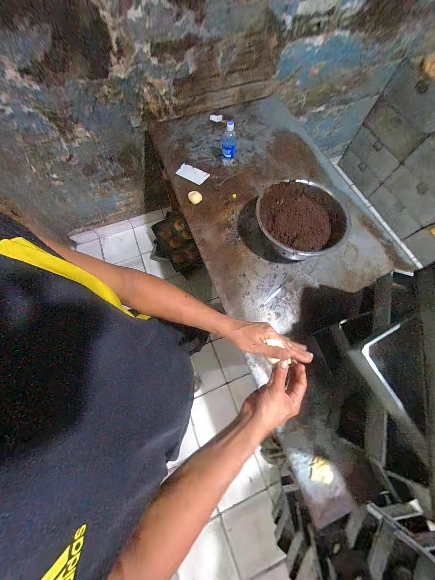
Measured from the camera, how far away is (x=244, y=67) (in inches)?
37.90

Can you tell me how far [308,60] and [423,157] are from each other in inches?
39.24

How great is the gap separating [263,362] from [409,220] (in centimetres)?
174.5

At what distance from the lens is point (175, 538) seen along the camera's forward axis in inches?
10.41

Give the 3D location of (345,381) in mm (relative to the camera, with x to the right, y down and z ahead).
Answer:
(383, 272, 558)

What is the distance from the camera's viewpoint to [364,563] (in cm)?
62.9

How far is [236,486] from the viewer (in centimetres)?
116.0

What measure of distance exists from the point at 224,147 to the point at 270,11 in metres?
0.47

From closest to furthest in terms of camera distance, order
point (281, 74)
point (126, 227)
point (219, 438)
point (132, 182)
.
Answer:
point (219, 438) < point (281, 74) < point (132, 182) < point (126, 227)

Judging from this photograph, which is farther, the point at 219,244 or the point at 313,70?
the point at 313,70

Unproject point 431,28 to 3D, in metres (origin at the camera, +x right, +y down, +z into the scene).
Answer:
(1.165, -1.428, 1.020)

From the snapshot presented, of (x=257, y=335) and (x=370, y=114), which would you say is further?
(x=370, y=114)

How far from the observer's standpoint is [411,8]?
93.9 centimetres

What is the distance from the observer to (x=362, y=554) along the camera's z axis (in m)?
0.65

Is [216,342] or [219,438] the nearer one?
[219,438]

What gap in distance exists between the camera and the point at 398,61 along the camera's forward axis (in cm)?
113.7

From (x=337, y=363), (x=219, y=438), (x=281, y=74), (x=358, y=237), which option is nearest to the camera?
(x=219, y=438)

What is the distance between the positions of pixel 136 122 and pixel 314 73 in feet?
3.50

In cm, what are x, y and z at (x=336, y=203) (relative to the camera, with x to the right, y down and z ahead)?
(46.2, -33.4, 72.5)

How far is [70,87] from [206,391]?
68.58 inches

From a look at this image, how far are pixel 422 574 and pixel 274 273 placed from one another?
995 mm

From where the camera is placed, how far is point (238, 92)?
1064mm

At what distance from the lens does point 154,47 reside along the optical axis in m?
0.84
